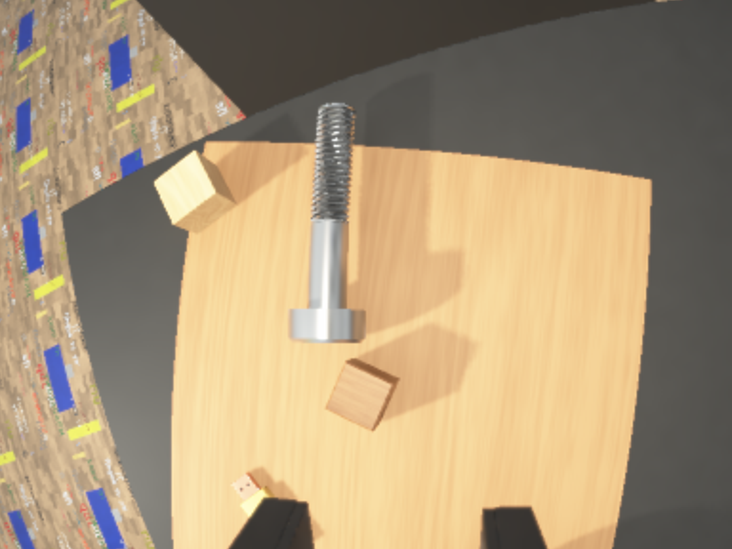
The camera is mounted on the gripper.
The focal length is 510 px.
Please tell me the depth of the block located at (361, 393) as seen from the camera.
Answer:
The block located at (361, 393) sits about 235 mm away.
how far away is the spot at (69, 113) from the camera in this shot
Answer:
Somewhere near 1249 mm.
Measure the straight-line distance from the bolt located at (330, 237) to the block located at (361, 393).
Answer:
It comes to 75 mm.
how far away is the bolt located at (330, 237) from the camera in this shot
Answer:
Approximately 243 mm.
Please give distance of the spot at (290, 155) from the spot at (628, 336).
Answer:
Looks like 209 mm.
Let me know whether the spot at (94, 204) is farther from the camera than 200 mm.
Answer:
yes
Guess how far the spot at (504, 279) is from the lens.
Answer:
About 255 mm from the camera.
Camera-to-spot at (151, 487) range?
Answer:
It's about 277 mm away.
